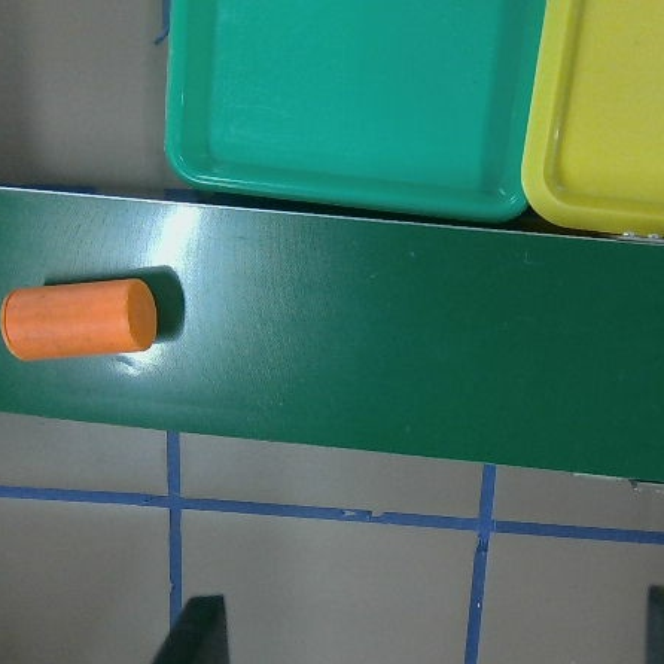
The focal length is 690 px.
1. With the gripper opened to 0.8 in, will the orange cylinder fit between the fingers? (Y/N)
N
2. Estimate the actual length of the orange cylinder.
3.6 in, roughly.
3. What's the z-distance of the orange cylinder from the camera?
16.7 in from the camera.
